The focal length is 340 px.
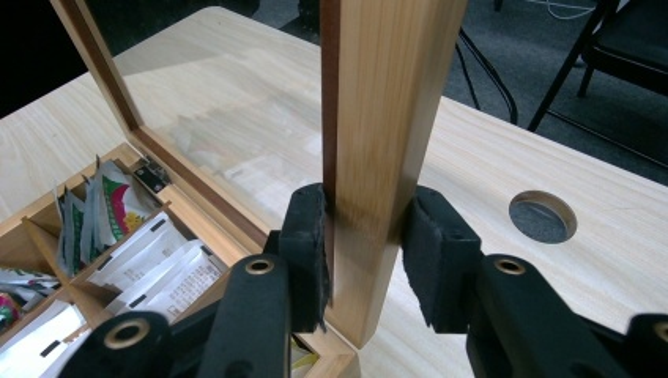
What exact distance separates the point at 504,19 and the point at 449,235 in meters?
1.826

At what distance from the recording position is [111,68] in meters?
0.208

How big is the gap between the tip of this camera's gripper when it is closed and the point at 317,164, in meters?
0.217

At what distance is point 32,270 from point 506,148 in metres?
0.394

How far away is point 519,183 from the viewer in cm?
29.5

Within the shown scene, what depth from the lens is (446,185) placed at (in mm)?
300

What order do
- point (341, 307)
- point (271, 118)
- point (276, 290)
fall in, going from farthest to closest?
point (271, 118) > point (341, 307) > point (276, 290)

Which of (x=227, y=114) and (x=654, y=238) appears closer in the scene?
(x=654, y=238)

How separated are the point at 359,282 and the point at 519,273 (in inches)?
2.32

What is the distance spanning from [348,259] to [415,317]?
152 millimetres

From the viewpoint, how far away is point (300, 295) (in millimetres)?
76

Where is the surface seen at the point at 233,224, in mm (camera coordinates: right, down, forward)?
(-56, 20, 194)

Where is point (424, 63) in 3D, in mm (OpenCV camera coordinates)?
(17, -23, 62)

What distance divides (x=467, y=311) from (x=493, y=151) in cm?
27.6

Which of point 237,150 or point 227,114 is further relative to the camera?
point 227,114

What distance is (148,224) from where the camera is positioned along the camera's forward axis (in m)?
0.212

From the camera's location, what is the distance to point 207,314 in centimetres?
6.6

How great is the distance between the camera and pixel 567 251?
0.839 feet

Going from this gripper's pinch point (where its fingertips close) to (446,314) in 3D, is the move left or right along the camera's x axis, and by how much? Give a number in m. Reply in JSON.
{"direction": "right", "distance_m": 0.017}

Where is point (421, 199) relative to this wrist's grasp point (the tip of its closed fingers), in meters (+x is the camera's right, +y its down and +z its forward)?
(0.015, -0.004, -0.020)

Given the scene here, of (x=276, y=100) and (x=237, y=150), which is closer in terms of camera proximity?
(x=237, y=150)

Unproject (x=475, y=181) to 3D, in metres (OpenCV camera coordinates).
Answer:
(0.124, -0.006, 0.300)

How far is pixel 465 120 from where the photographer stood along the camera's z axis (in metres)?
0.345

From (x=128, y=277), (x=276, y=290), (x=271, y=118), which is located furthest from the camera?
(x=271, y=118)

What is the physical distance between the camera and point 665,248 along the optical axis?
251mm

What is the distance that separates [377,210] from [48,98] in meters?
0.521

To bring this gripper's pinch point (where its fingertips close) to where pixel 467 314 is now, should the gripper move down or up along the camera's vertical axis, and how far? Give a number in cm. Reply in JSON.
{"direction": "down", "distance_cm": 2.2}
